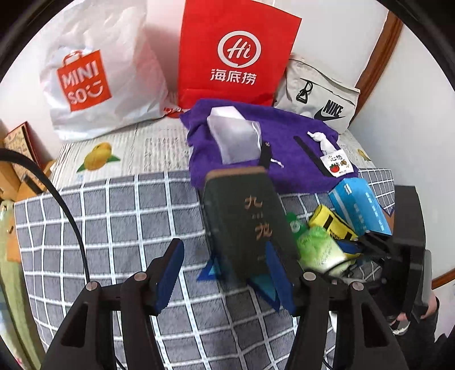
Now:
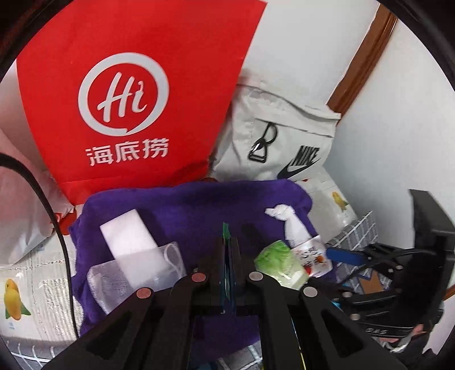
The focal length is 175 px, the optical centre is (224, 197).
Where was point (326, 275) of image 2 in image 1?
[349, 173]
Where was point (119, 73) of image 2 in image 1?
[241, 38]
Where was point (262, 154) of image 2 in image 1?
[304, 98]
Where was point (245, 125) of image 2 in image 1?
[294, 81]
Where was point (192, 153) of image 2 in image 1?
[266, 87]
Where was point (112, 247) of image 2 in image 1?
[220, 116]
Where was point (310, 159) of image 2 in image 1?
[336, 112]
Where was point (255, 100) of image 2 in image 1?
[300, 68]
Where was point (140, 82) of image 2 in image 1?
[249, 45]
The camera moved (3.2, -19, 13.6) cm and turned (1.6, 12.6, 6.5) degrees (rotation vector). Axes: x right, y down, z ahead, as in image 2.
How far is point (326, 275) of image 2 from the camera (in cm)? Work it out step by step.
In image 1: (349, 173)
Lens distortion: too large to triangulate
Depth: about 22.1 cm
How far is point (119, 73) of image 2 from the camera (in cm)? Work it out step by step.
In image 1: (241, 38)
Lens distortion: too large to triangulate
Depth: about 9.4 cm
